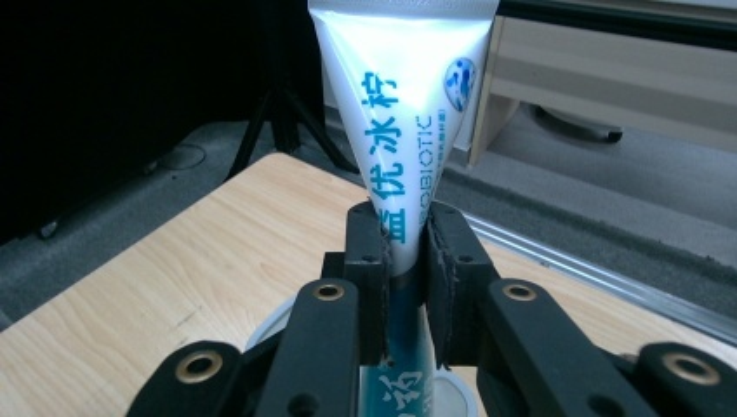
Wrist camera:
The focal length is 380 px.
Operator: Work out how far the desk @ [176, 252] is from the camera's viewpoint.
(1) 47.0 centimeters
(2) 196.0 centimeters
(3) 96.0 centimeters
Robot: 1
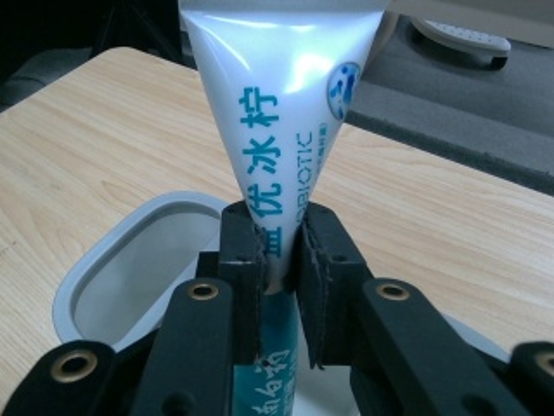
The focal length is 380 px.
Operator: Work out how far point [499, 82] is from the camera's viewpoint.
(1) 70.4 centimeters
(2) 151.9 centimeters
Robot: 2
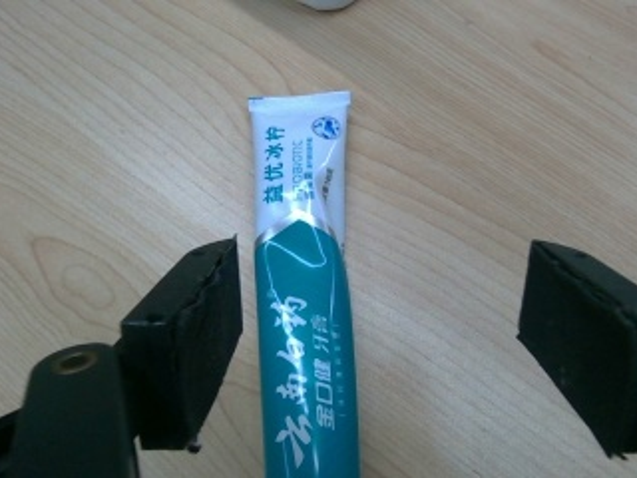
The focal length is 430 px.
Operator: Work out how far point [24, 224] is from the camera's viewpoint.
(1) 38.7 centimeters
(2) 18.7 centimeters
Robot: 2
